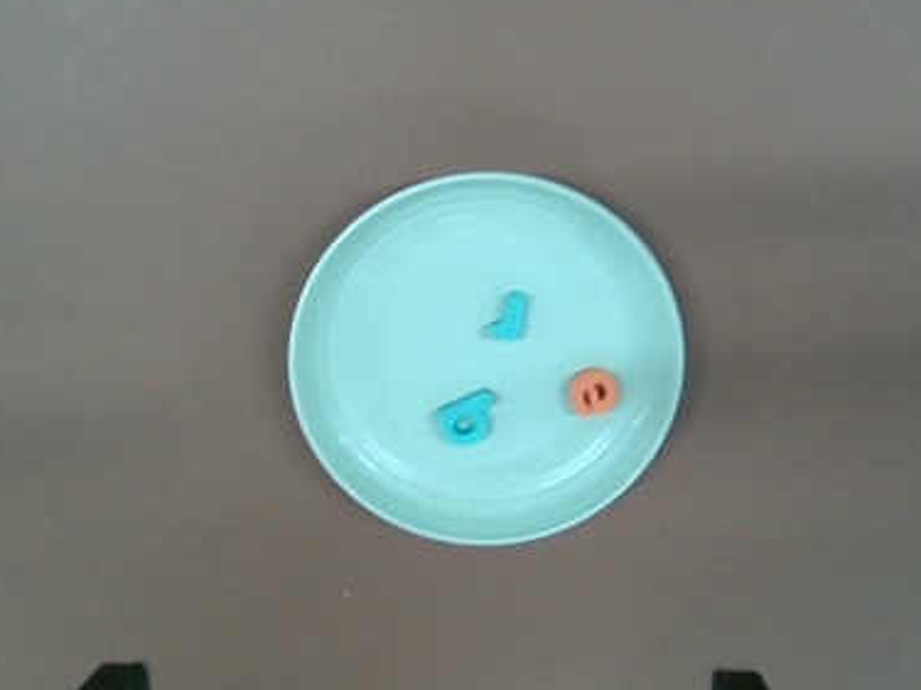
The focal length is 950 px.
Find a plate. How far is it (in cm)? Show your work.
Position in the image: (455, 315)
Edges: (350, 495), (623, 222)
Size in the image = sqrt((623 - 350)^2 + (495 - 222)^2) = 386 px
Real size: about 20.1 cm
Depth = focal length * real size / size in the image = 950 * 20.1 / 386 = 49.5 cm
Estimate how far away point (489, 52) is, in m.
0.456
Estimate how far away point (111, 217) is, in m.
0.478
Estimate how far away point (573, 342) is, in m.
0.496
